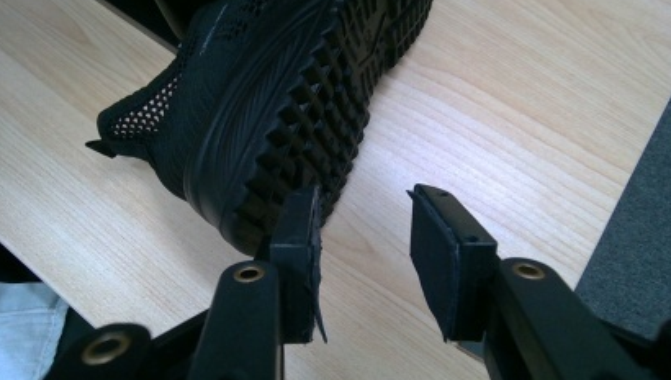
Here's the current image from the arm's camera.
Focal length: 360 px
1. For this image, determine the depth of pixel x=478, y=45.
Relative to the camera, pixel x=478, y=45 sits at a depth of 24.3 centimeters.
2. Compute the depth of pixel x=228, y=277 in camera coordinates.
The photo places pixel x=228, y=277 at a depth of 6.8 centimeters.
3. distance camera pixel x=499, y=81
The distance from the camera to pixel x=499, y=81 is 23.5 centimeters.
